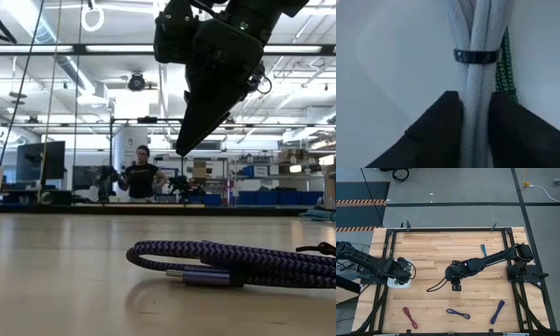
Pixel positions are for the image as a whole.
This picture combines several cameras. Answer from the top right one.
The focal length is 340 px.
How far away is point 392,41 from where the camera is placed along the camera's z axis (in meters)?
0.23

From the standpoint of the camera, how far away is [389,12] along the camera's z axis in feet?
0.73

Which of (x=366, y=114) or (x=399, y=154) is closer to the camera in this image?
(x=399, y=154)

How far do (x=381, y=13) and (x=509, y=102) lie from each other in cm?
15.1

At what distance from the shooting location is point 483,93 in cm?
9.4

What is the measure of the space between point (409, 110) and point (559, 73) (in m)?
0.10

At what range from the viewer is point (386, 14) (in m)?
0.22

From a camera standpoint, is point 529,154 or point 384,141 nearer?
point 529,154

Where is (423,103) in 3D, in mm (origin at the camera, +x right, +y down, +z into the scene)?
(-16, 13, 231)

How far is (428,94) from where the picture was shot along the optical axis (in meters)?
0.23

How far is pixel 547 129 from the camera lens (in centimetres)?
7.9

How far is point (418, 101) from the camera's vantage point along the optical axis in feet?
0.76

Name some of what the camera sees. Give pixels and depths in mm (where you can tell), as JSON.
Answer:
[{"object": "white tray", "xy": [371, 38], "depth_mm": 229}, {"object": "green cable", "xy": [504, 71]}]

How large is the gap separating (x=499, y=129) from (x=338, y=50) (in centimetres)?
15.5

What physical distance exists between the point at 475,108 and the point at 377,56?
150 millimetres

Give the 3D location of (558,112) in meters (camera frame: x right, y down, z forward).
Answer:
(0.068, 0.018, 0.214)

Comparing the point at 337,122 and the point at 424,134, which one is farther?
the point at 337,122

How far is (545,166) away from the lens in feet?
0.21
